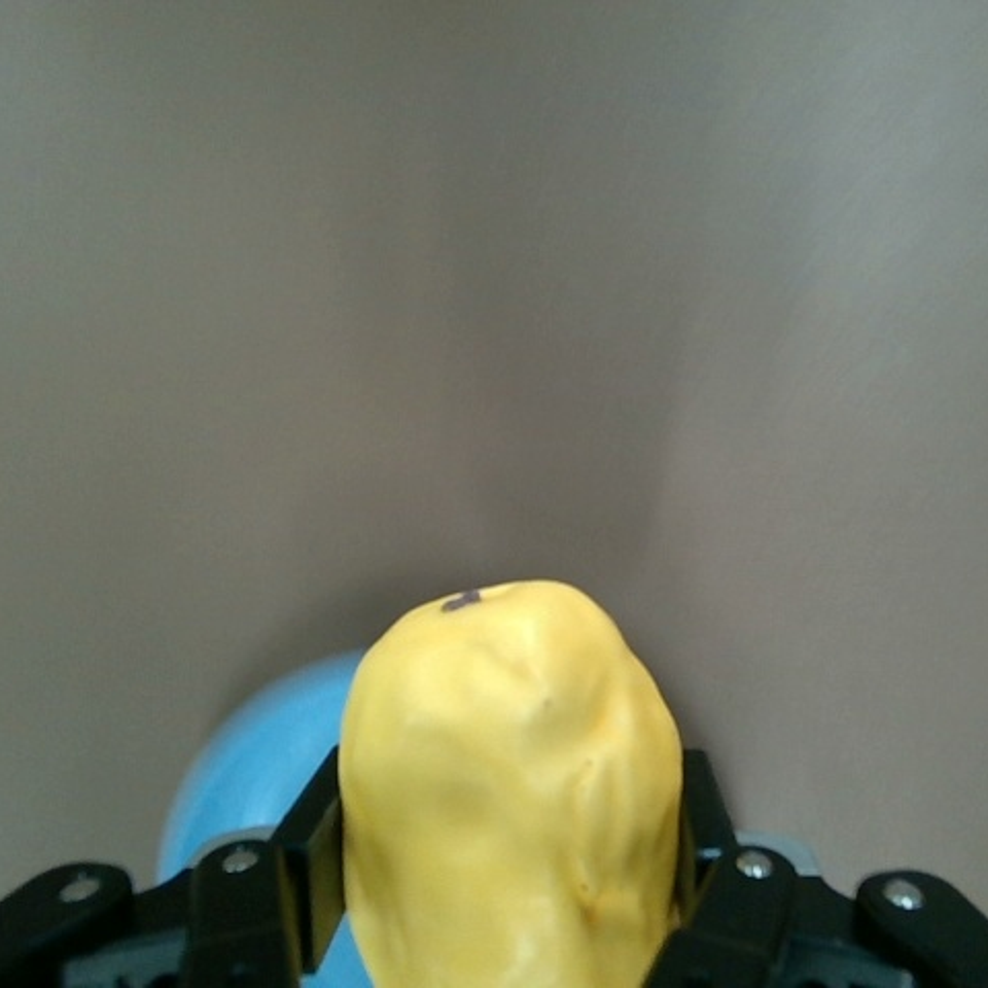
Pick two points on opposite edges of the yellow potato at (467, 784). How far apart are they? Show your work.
Physical size ≈ 5.6 cm
Endpoints: (340, 784), (682, 784)
Size in pixels = 682 − 340 = 342 px
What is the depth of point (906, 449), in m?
0.244
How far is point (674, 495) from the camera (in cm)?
25.6
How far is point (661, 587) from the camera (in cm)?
25.9
